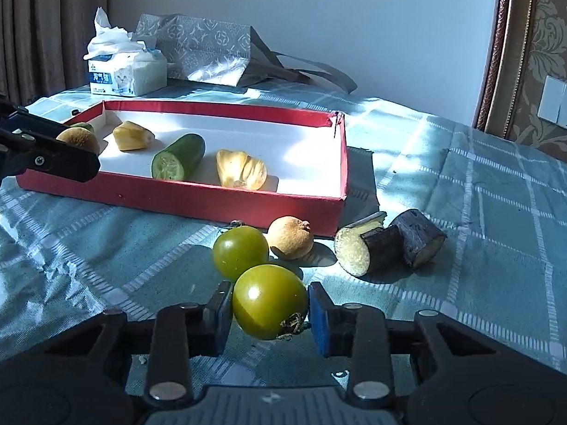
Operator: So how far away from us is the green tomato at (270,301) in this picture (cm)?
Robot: 12.3 centimeters
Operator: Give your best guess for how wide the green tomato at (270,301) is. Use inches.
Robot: 1.1 inches
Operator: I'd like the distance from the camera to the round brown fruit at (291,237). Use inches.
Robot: 8.7 inches
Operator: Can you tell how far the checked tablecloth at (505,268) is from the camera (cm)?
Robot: 23.2 centimeters
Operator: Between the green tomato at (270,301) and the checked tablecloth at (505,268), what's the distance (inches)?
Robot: 8.7 inches
